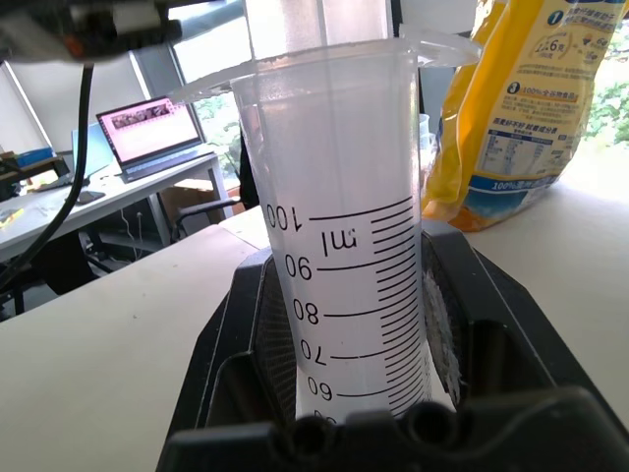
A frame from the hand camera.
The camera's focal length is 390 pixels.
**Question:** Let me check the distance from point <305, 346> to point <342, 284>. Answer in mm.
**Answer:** Roughly 19 millimeters

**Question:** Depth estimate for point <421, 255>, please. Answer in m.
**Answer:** Roughly 0.081 meters

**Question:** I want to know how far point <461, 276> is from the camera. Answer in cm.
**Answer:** Roughly 6.7 centimeters

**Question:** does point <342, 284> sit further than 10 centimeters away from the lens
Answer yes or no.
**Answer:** No

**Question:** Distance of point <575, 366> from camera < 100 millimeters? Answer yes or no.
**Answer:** Yes

